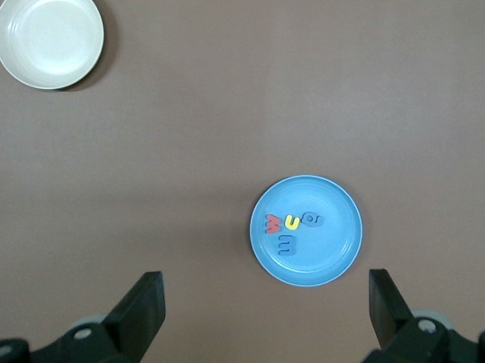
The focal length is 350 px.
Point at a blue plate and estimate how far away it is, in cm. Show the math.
Pixel: (305, 222)
Edges: (250, 230), (361, 230)
Span in the image = 361 - 250 = 111 px
Physical span: about 19.8 cm
Distance from the camera = focal length * physical span / span in the image = 350 * 19.8 / 111 = 62.4 cm
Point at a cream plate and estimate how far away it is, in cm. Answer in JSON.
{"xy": [50, 22], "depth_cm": 64.8}
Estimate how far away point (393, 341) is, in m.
0.099
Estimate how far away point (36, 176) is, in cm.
65.0
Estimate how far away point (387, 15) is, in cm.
63.6
